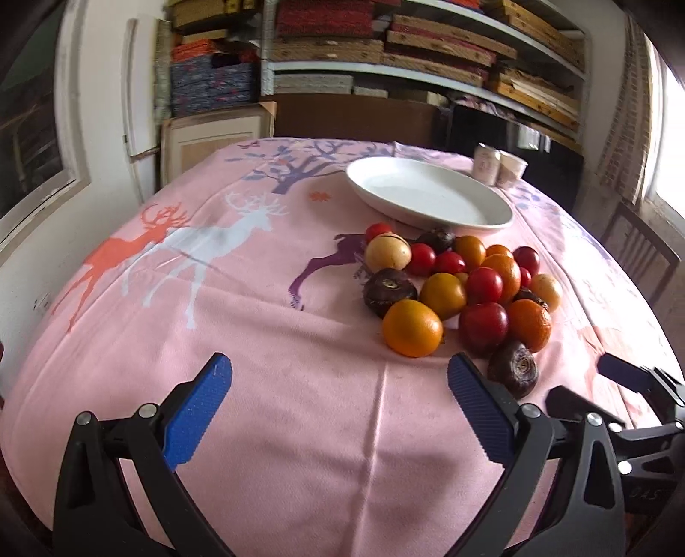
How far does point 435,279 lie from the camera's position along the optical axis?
0.625 ft

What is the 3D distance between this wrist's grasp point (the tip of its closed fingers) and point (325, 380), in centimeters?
3.7

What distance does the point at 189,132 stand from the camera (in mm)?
1060

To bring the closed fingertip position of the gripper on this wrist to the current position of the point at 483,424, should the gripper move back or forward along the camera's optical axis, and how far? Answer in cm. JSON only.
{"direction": "back", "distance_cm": 5.8}

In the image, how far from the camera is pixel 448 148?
3.570ft

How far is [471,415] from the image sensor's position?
0.083 m

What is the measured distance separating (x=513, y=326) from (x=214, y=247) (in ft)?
0.927

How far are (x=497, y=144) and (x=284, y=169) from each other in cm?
118.3

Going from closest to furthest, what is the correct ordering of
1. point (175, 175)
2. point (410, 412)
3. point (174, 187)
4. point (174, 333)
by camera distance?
point (410, 412), point (174, 333), point (174, 187), point (175, 175)

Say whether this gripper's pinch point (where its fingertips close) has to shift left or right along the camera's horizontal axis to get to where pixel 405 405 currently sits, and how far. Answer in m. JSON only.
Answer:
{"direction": "right", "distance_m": 0.040}

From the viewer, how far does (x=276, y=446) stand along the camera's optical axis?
0.118 metres

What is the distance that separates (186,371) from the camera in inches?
5.70

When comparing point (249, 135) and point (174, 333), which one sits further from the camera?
point (249, 135)

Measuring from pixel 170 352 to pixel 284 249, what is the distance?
149 mm

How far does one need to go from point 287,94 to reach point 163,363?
133.7cm

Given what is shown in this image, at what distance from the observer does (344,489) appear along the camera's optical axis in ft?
0.333

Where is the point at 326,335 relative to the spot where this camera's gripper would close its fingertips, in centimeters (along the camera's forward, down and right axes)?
(5.2, 0.2, -0.8)

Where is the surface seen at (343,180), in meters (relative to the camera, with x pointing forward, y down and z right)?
(0.416, -0.170, 0.008)

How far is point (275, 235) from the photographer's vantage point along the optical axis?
27.8 centimetres

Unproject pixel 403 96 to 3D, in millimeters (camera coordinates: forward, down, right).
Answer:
(1104, -973, 336)

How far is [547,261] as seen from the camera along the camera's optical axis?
0.287 meters

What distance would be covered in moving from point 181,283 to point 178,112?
1564 mm

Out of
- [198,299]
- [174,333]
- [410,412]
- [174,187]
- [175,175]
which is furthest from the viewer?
[175,175]

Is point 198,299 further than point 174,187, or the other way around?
point 174,187

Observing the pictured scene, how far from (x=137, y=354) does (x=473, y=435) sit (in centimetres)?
23.0

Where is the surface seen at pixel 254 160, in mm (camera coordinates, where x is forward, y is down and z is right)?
(498, -260, -181)

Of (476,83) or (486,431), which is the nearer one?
(486,431)
